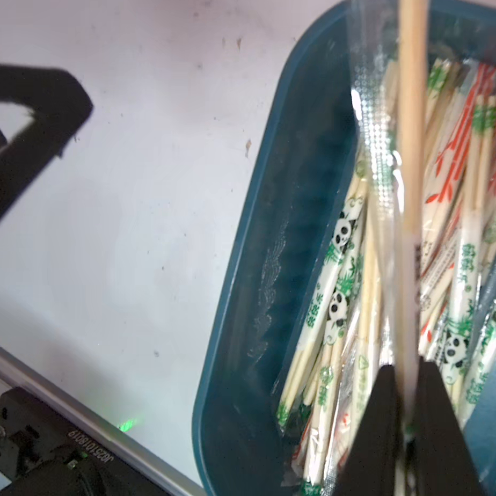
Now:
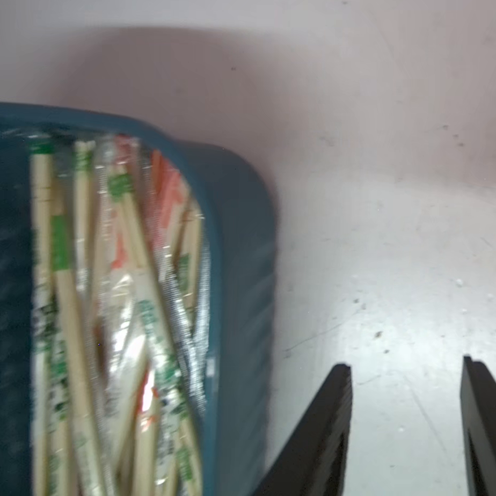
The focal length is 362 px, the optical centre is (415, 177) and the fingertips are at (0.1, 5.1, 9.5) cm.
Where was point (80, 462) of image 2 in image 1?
[356, 384]
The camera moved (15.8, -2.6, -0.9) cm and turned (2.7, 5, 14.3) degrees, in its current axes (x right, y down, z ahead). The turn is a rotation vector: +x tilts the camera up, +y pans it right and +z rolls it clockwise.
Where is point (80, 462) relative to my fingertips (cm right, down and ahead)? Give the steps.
Match in image 1: (356, 384)
Lens distortion: small
Without the rotation = (356, 384) rotated by (-2.7, -5, -14.3) degrees = (379, 422)
Shift in x = 379 - 80 = 299 px
Pixels from centre = 379 - 415 = -36 px
Depth = (focal length * move right - pixels from centre * move ahead) / shift = (362 * 15.8 - (-36) * (-0.9)) / 299 = (5719.6 - 32.4) / 299 = 5687.2 / 299 = 19.0 cm
Right of the camera: about -17.6 cm
Down from the camera: about 14.1 cm
Offset = (right, down, depth) - fingertips = (-17.6, 14.1, 19.0) - (0.1, 5.1, 9.5) = (-17.7, 9.0, 9.5) cm
If I closed now, would that point be between the fingertips? no
